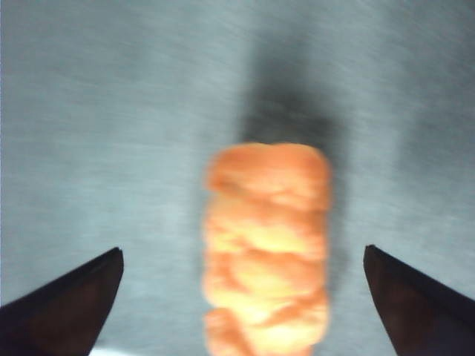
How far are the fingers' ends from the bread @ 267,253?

1.3 cm

